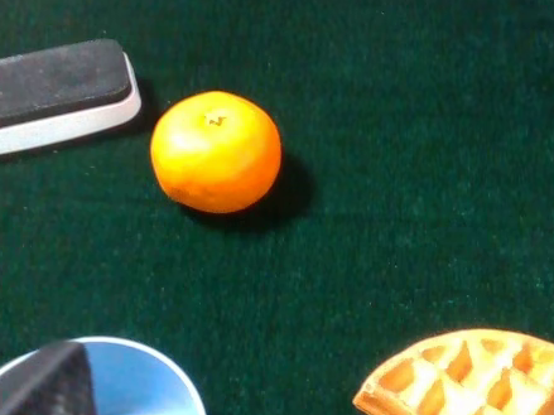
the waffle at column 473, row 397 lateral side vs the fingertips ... right
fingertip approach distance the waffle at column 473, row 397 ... 7.7 in
